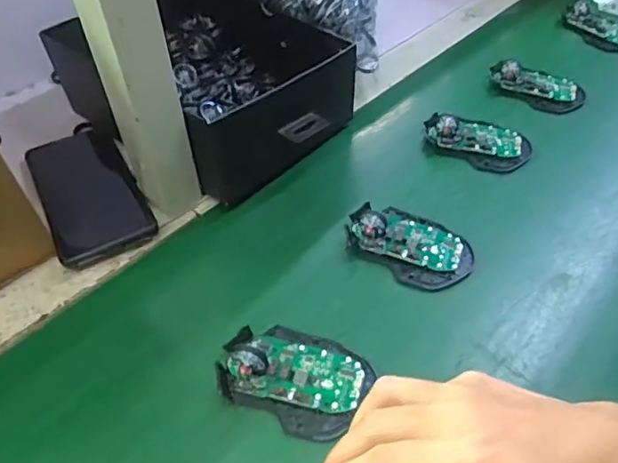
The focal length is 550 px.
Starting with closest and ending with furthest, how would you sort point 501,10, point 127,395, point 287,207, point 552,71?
point 127,395 < point 287,207 < point 552,71 < point 501,10

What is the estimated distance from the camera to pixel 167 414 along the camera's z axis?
40.9 centimetres

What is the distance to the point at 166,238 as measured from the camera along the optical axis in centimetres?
50.7

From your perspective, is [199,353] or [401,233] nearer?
[199,353]

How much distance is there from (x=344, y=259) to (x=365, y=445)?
0.246m

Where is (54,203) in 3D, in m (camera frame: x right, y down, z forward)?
(-0.312, -0.034, 0.729)

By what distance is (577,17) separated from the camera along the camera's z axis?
2.553ft

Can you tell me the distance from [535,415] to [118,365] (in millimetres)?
306

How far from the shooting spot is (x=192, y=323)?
454 mm

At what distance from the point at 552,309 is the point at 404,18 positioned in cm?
52.8

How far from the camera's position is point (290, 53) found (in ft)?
2.032

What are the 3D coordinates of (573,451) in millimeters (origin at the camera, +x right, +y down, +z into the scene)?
(124, 103, 241)

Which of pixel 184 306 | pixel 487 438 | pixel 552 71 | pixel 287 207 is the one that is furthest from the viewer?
pixel 552 71

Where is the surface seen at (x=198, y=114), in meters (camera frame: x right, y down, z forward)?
(-0.113, -0.123, 0.594)

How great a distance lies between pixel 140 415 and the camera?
1.341ft

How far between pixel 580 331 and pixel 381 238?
0.189 m

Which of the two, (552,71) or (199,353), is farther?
(552,71)

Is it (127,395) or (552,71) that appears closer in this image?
(127,395)

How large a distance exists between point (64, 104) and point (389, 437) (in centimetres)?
53.7

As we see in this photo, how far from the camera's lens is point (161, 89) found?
0.425 meters

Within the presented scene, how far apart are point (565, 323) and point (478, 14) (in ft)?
1.809

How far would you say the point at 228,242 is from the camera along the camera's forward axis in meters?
0.504

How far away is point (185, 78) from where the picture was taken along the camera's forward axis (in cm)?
65.0
